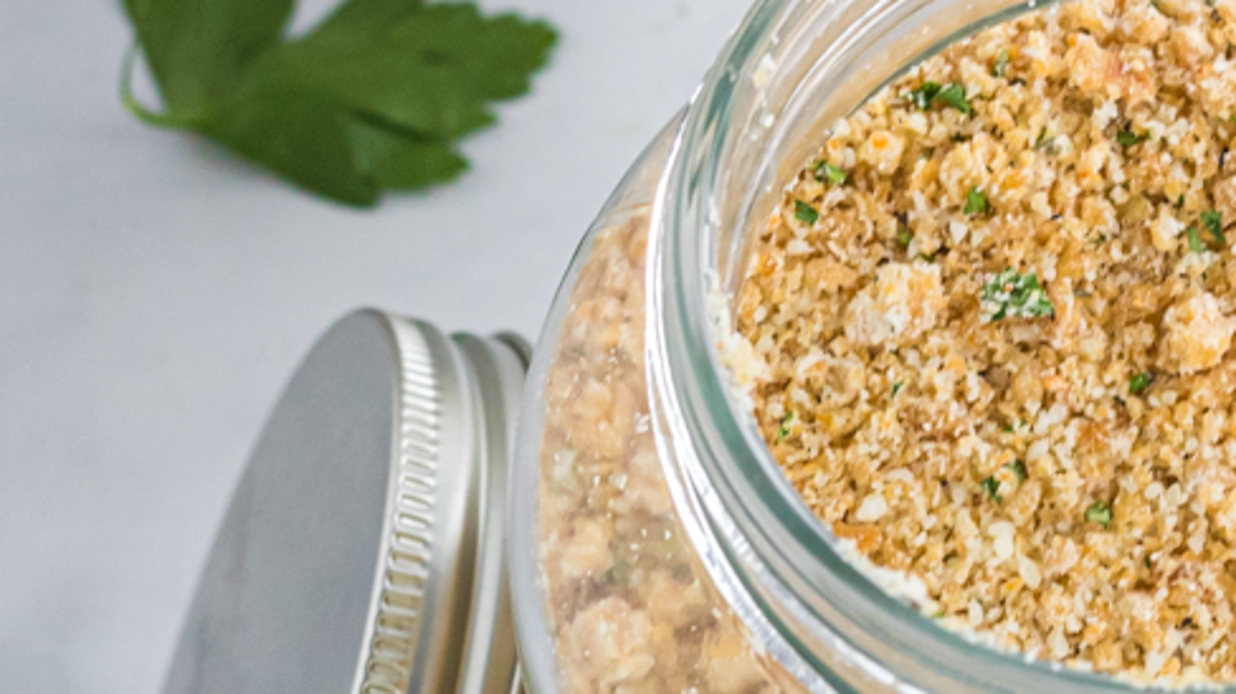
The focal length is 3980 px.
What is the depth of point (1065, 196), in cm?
32.2
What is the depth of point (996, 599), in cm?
30.5
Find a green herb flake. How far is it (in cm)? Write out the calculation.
Location: (325, 74)
Edges: (127, 18), (523, 94)
Size in the image = √((523 − 127)² + (94 − 18)²) = 403 px
True size ≈ 4.5 cm
Distance from the camera = focal length × true size ÷ size in the image = 3980 × 4.5 ÷ 403 = 44.4 cm
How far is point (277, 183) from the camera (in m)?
0.443
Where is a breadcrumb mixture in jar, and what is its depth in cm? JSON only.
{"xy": [1199, 330], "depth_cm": 31.3}
